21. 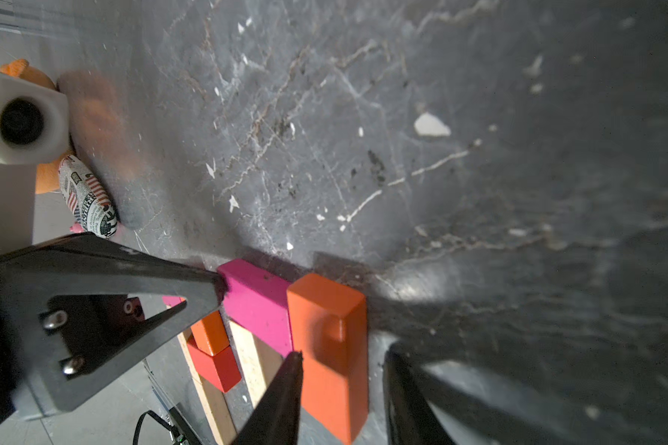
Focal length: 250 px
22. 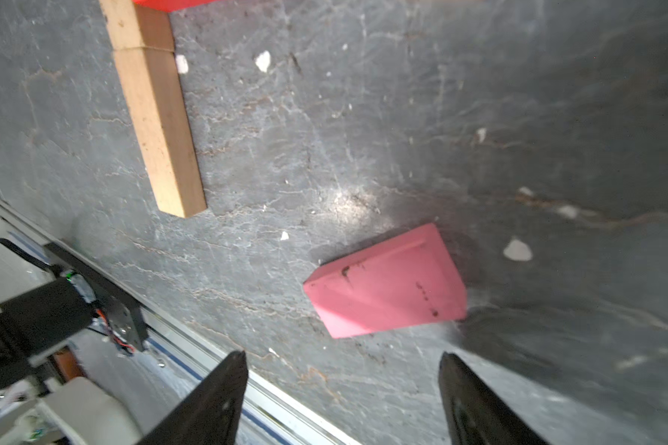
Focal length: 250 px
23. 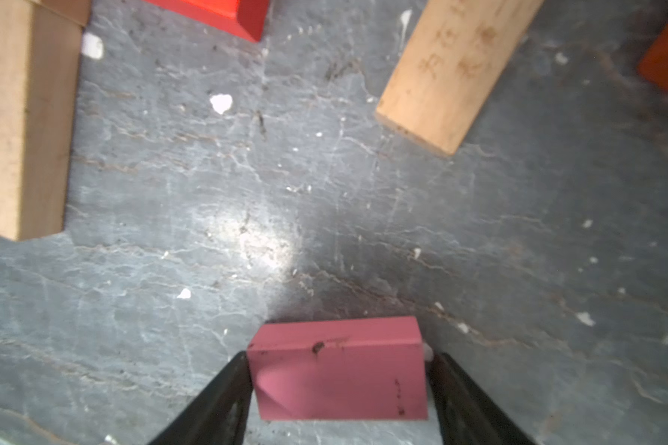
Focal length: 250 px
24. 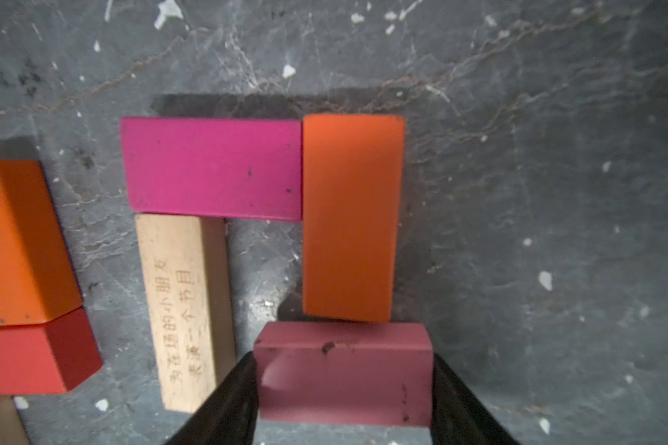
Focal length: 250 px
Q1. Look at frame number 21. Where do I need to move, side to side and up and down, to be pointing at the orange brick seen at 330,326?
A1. 0.6 cm left; 1.6 cm up

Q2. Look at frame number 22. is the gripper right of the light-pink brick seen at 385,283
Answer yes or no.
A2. no

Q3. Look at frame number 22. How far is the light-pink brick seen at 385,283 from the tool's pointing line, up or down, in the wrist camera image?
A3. 2.8 cm up

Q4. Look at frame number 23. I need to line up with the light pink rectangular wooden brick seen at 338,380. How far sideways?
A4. 0.3 cm left

